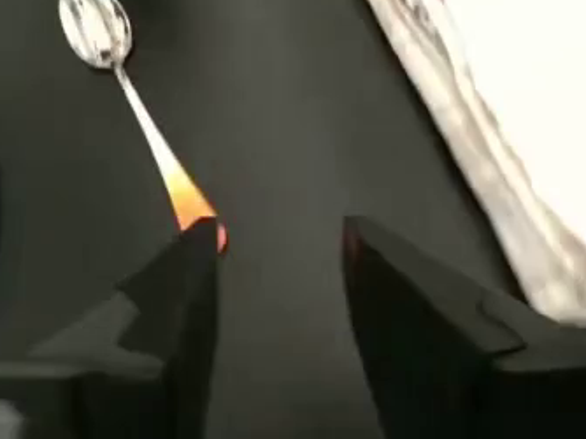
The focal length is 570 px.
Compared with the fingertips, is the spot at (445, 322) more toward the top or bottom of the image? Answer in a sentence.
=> The spot at (445, 322) is closer to the bottom edge than the fingertips.
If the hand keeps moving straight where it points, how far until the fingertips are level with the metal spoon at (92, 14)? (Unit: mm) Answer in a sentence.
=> The approach depth from the fingertips to the metal spoon at (92, 14) is about 209 mm.
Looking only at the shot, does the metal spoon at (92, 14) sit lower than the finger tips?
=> No.
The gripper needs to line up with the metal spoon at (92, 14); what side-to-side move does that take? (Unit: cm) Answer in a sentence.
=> The side-to-side move that centers the gripper on the metal spoon at (92, 14) is 8.2 cm to the left.
